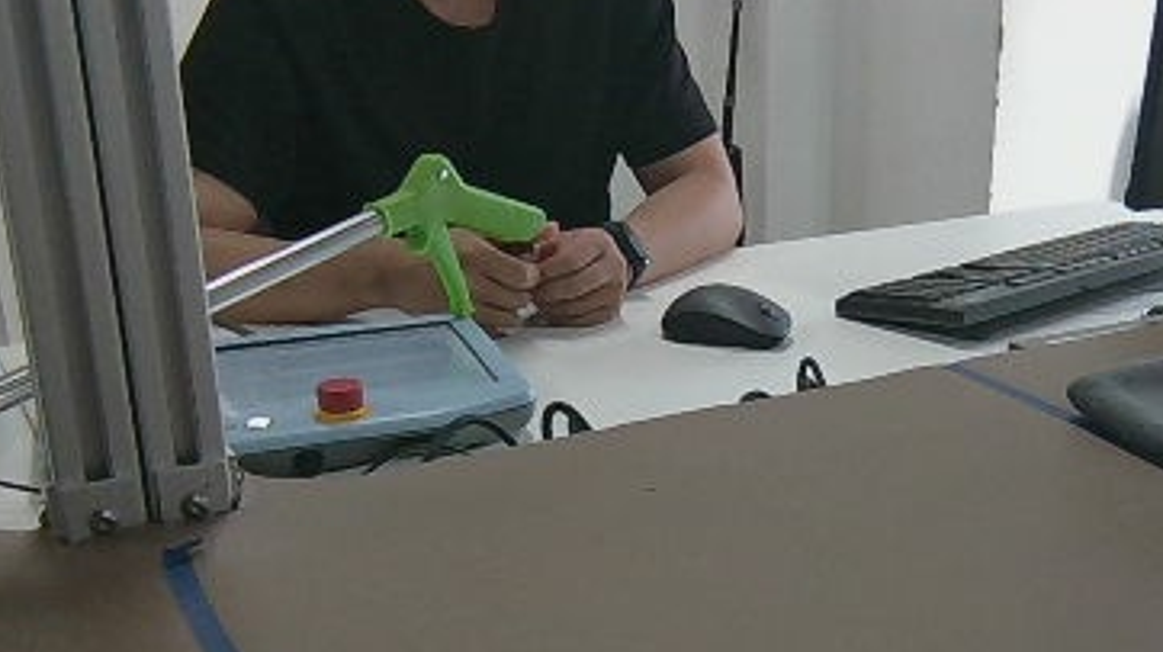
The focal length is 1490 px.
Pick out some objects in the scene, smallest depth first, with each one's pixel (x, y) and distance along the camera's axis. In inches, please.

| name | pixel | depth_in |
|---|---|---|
| red emergency stop button | [338, 399] | 36.1 |
| black computer mouse | [721, 313] | 46.9 |

